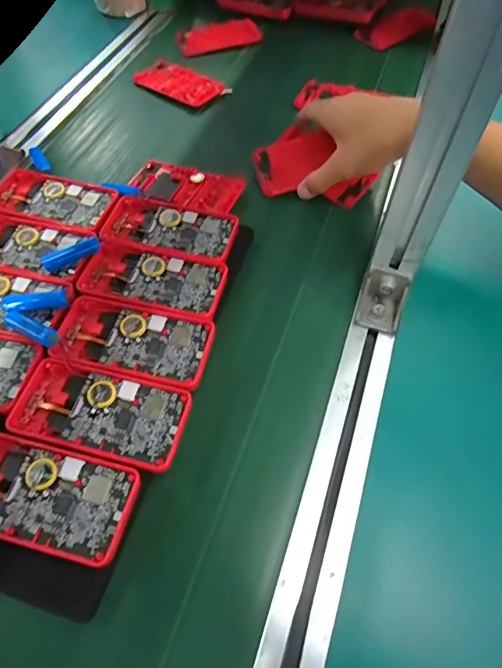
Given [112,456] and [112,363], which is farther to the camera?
[112,363]

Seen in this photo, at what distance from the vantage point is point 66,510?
298 mm

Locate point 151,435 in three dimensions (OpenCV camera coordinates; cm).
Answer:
(-7.1, 7.3, 32.5)

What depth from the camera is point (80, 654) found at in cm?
29.7

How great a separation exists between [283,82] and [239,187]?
0.252 metres

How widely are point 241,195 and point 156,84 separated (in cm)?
24.4

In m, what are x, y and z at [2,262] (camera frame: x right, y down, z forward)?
(-0.227, -0.065, 0.414)

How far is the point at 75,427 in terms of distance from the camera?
32.7 centimetres

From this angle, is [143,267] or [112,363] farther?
[143,267]

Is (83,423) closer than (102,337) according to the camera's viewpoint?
Yes

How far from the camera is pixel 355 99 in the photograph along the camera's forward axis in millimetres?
423

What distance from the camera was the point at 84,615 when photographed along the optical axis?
0.280 meters

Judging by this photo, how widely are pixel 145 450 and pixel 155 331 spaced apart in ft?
0.329

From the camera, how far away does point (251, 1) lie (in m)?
0.707

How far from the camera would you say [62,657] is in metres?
0.297

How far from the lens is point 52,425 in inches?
13.08

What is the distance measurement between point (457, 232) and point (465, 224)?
0.010 metres

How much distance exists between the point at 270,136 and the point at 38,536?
0.472 meters

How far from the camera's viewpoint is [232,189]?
0.485 metres

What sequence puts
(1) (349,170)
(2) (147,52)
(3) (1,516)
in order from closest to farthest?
(3) (1,516) → (1) (349,170) → (2) (147,52)

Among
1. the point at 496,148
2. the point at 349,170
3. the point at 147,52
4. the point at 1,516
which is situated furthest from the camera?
the point at 147,52

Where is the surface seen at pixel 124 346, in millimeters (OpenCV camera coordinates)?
(-102, 10, 365)

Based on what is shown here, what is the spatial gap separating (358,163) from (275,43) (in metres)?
0.378
